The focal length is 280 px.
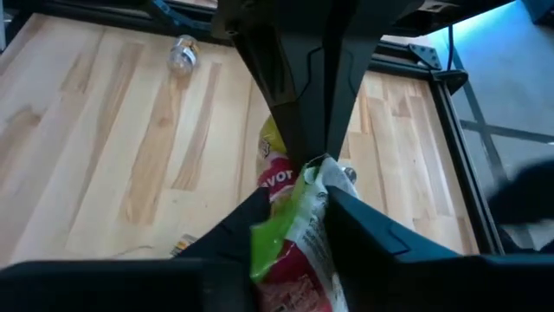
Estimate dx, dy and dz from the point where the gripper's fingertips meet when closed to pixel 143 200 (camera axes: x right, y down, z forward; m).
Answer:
(-0.174, 0.040, 0.239)

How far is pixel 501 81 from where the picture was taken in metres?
2.058

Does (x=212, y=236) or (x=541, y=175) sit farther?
(x=541, y=175)

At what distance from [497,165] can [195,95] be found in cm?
189.1

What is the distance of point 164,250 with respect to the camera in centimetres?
32.5

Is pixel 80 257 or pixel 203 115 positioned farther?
pixel 203 115

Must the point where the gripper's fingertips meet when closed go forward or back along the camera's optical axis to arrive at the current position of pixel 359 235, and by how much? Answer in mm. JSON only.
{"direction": "back", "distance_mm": 37}

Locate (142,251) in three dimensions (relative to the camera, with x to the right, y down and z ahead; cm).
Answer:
(-15.2, 11.3, 32.0)

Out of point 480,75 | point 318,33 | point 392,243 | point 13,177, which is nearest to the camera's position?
point 392,243

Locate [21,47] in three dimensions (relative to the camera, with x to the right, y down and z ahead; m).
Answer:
(-0.388, -0.163, 0.427)

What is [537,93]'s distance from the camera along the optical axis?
206.2 cm

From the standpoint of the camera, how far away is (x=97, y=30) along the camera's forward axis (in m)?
0.470

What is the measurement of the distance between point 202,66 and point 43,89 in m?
0.230

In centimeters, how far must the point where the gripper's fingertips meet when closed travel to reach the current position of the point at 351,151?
35.1

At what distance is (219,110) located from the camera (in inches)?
17.09

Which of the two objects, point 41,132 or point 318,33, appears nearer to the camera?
point 318,33

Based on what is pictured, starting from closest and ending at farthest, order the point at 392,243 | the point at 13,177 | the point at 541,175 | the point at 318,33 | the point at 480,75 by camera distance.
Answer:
1. the point at 392,243
2. the point at 318,33
3. the point at 13,177
4. the point at 541,175
5. the point at 480,75

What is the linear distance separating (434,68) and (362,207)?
58.2 cm

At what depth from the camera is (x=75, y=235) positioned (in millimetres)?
316

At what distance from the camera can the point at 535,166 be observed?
1.699 metres

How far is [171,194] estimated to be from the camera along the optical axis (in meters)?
0.358

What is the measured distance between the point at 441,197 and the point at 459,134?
0.425ft

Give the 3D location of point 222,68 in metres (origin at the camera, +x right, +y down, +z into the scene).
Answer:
(-0.088, -0.144, 0.479)

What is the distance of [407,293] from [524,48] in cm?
322.4

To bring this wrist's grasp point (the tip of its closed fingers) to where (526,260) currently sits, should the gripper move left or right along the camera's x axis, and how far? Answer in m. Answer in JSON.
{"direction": "right", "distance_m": 0.021}

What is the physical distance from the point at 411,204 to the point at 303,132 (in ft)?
1.234

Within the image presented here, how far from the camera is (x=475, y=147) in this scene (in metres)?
1.687
